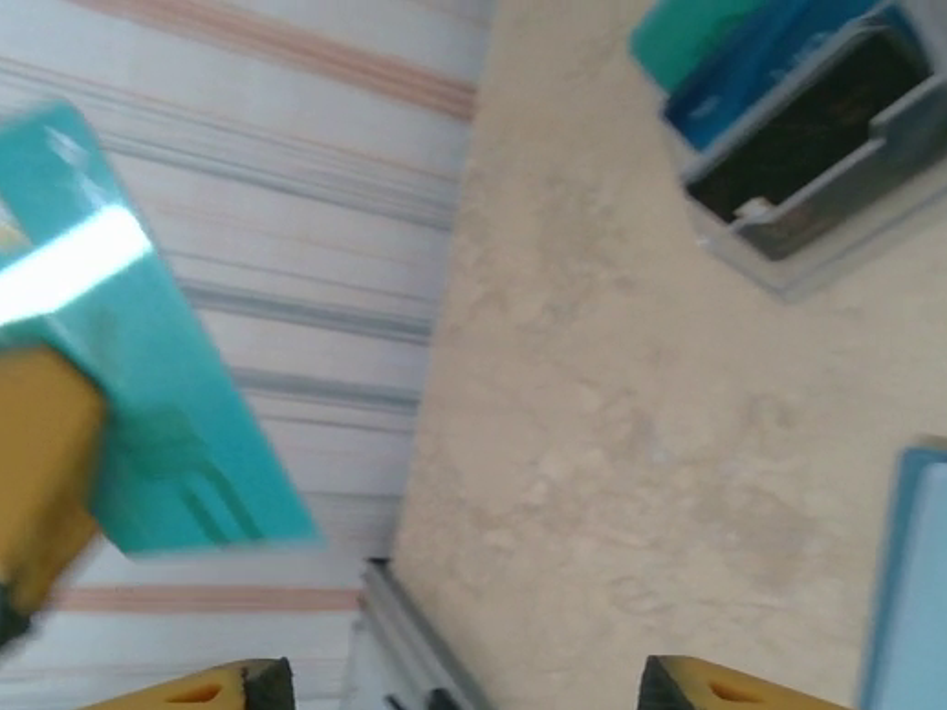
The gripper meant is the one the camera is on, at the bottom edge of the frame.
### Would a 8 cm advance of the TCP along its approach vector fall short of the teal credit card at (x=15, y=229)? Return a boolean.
False

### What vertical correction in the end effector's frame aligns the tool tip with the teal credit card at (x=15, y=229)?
5.0 cm up

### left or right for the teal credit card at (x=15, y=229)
Left

